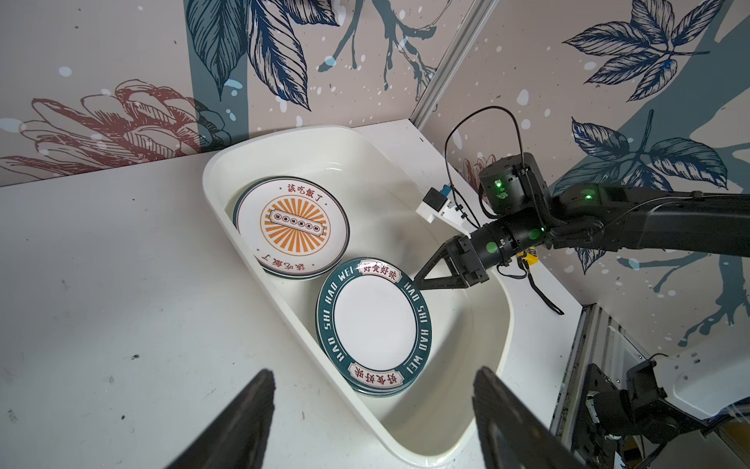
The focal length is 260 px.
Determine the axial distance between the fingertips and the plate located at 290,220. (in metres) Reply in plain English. Measured along the approach axis, the fingertips are short of the plate located at 290,220 by 0.334 metres.
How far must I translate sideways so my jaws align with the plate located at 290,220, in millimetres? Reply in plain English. The left/right gap between the gripper fingers and the plate located at 290,220 measures 137 millimetres left.
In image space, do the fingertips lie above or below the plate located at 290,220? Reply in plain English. In the photo, the fingertips are below the plate located at 290,220.
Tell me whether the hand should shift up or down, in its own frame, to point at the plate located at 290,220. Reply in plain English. In gripper coordinates, the vertical direction toward the plate located at 290,220 is down.
